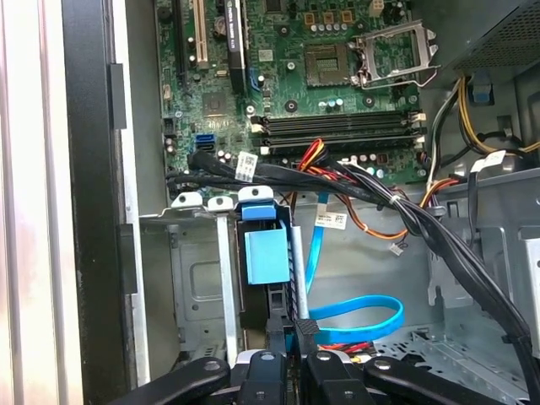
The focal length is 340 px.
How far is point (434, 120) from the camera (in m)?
0.327
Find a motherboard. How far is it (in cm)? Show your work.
Position in the image: (259, 78)
Endpoints: (161, 92), (417, 92)
Apparent size = 417 − 161 = 256 px
Physical size ≈ 24.2 cm
Distance = focal length × physical size ÷ apparent size = 340 × 24.2 ÷ 256 = 32.1 cm
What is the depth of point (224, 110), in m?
0.310
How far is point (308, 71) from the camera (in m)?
0.317
